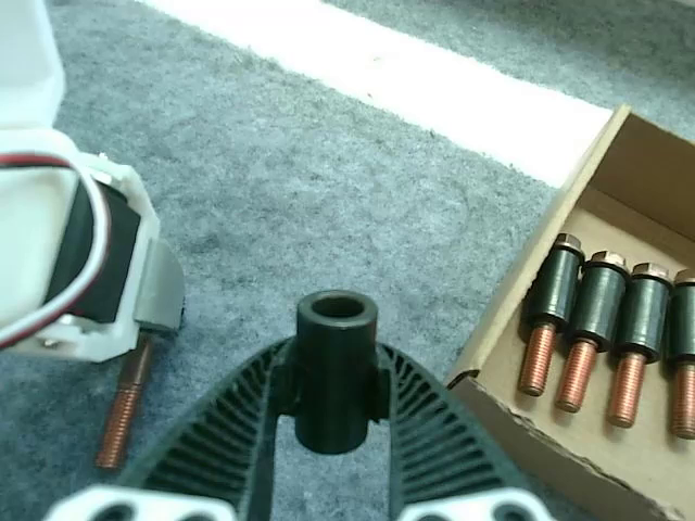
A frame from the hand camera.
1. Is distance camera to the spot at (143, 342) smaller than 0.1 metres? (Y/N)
N
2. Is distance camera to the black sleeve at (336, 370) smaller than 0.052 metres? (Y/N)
N
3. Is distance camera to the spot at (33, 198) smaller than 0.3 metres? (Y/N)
Y
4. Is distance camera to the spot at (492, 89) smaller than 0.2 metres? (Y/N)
N
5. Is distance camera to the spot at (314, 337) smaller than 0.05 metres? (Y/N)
N
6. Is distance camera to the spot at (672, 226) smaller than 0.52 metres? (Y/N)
Y
